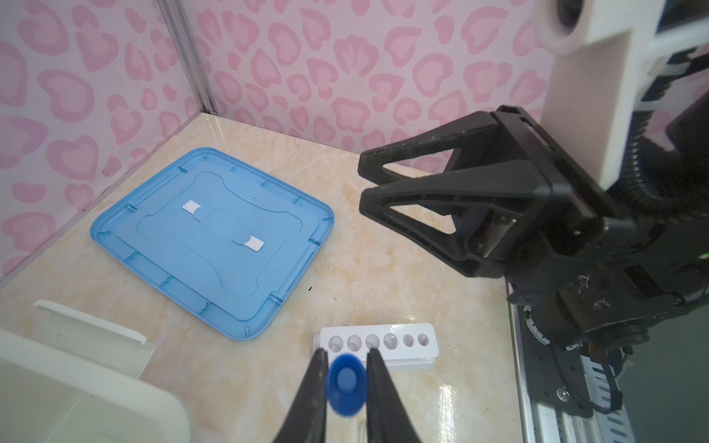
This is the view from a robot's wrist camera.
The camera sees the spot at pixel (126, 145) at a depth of 49.1 centimeters.
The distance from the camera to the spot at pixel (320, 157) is 54.5 centimeters.
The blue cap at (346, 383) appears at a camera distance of 7.4 centimeters.
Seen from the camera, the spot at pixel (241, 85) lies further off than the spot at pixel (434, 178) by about 47.7 centimeters.
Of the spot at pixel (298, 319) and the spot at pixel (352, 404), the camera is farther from the spot at pixel (298, 319).
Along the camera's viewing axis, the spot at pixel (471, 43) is 42.0 centimeters out.
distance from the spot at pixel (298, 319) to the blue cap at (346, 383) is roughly 29.4 centimeters
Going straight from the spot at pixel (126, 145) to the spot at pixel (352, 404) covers 63.6 centimeters.
